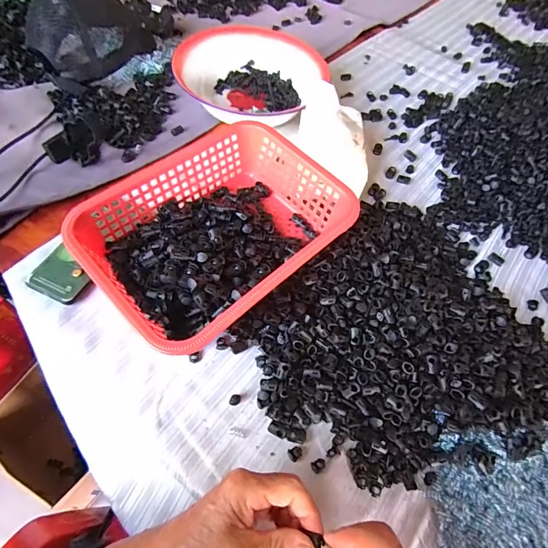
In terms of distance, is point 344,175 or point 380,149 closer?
point 344,175

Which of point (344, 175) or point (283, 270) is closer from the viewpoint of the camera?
point (283, 270)

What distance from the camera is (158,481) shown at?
0.426 metres

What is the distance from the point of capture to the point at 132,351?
0.425 m

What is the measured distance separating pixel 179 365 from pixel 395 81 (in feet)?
2.154

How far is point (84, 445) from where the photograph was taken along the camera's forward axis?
425 mm

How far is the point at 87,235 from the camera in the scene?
428 millimetres

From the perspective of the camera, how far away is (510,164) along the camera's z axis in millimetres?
595

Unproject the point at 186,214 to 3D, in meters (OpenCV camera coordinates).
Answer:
(-0.111, -0.076, 0.480)

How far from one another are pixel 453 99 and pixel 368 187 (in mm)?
295

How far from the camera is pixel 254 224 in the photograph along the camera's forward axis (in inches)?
19.62

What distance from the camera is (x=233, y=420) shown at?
1.302 ft

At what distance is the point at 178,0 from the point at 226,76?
29.7cm

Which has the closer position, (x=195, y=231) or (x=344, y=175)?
(x=195, y=231)

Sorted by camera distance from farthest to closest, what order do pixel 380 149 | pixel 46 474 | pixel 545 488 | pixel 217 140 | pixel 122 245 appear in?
pixel 46 474 > pixel 380 149 > pixel 217 140 > pixel 122 245 > pixel 545 488

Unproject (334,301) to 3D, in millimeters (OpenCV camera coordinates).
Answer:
(71, 32, 437)

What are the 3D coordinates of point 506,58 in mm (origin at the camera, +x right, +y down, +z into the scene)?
(497, -461, 803)

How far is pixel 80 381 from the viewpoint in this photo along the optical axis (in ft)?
1.380

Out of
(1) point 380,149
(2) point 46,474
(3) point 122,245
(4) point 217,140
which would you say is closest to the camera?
(3) point 122,245

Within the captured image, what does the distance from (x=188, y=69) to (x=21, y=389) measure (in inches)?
26.52

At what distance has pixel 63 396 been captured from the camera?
42.8cm

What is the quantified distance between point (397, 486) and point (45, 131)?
2.190 feet

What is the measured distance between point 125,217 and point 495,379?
1.484ft
